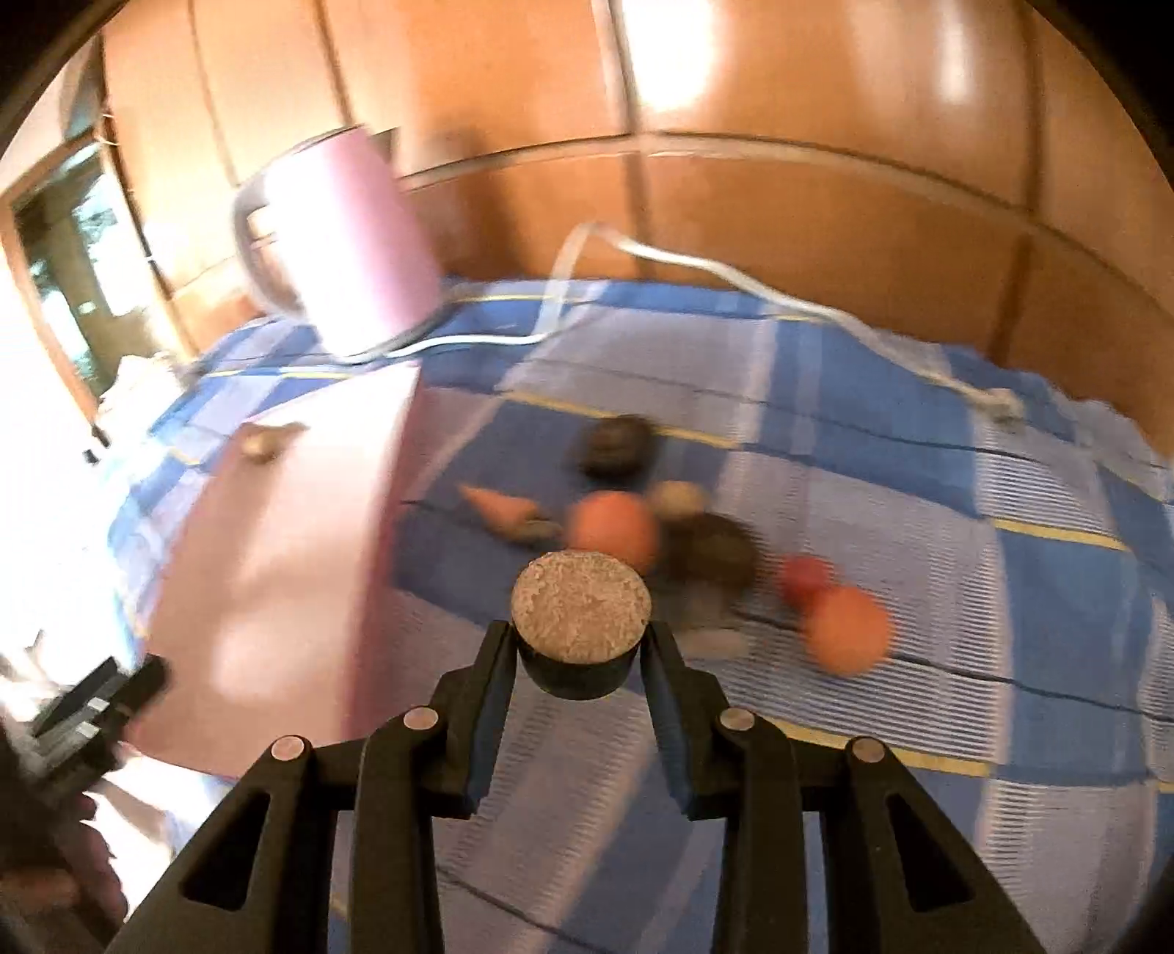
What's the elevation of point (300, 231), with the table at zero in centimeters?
approximately 14.6 centimetres

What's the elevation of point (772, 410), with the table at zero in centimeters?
approximately 0.0 centimetres

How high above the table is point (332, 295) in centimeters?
approximately 7.2 centimetres

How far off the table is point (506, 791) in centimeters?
approximately 0.0 centimetres

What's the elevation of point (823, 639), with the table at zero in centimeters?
approximately 2.2 centimetres

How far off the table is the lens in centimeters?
approximately 18.0 centimetres

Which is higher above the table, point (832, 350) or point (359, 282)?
point (359, 282)

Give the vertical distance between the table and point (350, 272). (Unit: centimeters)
approximately 8.8 centimetres

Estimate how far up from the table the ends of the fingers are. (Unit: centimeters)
approximately 5.8 centimetres

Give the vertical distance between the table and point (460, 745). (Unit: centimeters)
approximately 10.2 centimetres

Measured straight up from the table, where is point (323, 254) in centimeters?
approximately 11.5 centimetres

